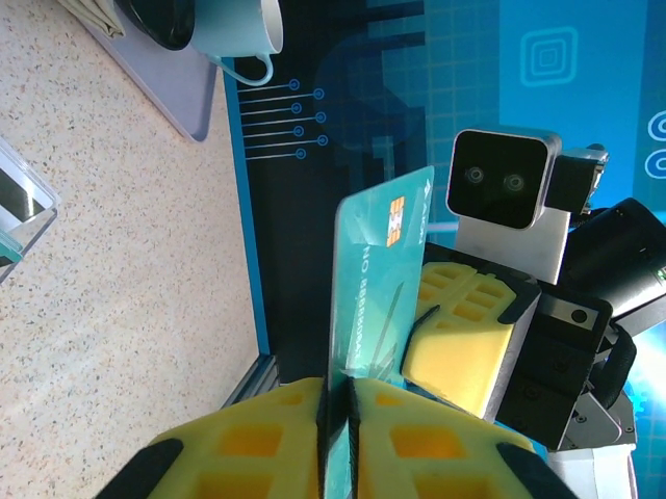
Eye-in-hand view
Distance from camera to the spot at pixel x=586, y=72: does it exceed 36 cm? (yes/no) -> yes
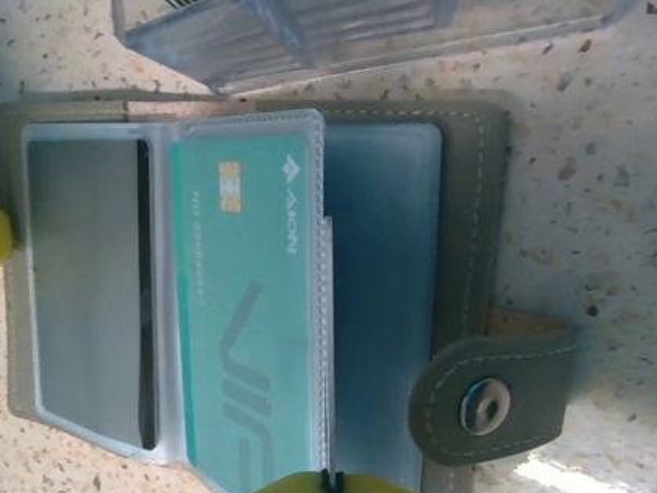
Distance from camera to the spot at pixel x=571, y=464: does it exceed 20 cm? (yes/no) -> no
